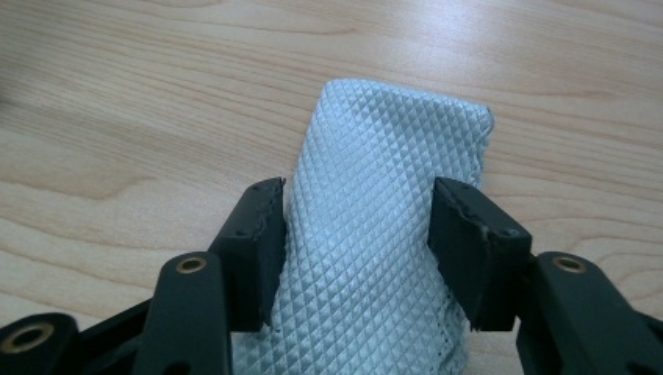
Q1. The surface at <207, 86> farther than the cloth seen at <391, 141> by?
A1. Approx. 42mm

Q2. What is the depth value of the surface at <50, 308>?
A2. Approx. 99mm

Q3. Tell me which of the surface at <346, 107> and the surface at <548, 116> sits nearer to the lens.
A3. The surface at <346, 107>

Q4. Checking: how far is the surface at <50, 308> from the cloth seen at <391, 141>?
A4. Approx. 111mm

